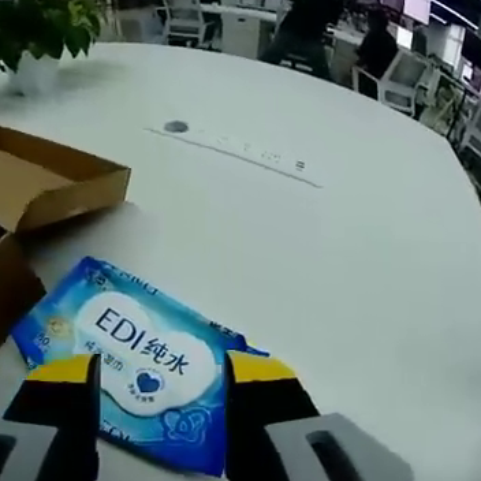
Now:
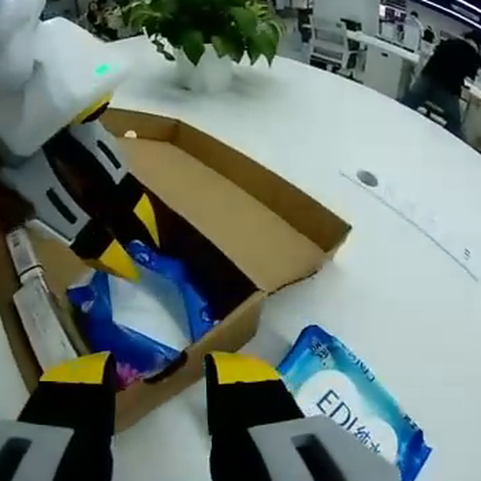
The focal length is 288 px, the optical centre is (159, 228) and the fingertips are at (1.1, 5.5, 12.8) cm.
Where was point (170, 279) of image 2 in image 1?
out of view
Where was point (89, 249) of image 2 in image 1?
out of view
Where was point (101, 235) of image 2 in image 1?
out of view
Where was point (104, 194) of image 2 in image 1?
out of view
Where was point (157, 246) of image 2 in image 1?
out of view
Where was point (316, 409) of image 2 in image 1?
[96, 328]
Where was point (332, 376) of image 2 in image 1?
[110, 297]
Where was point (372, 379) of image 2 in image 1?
[154, 292]
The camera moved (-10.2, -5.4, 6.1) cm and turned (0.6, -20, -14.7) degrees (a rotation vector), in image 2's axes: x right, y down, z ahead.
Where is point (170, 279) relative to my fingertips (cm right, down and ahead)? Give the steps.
Same point in image 1: out of view, so can't triangulate
Depth by eye ~ 22.5 cm
Right of the camera = (x - centre x) * depth / focal length = (170 - 159) * 22.5 / 288 = 0.9 cm
Down from the camera = (y - centre y) * depth / focal length = (279 - 228) * 22.5 / 288 = 4.0 cm
Offset = (right, down, depth) - fingertips = (0.9, 4.0, 22.5) - (1.1, 5.5, 12.8) = (-0.2, -1.5, 9.7) cm
Would the fingertips close on that exact spot? no
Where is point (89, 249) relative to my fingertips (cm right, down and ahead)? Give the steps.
Same point in image 1: out of view, so can't triangulate
Depth by eye ~ 18.9 cm
Right of the camera = (x - centre x) * depth / focal length = (89 - 159) * 18.9 / 288 = -4.6 cm
Down from the camera = (y - centre y) * depth / focal length = (249 - 228) * 18.9 / 288 = 1.4 cm
Offset = (right, down, depth) - fingertips = (-4.6, 1.4, 18.9) - (1.1, 5.5, 12.8) = (-5.7, -4.1, 6.1) cm
Would the fingertips close on that exact spot? no
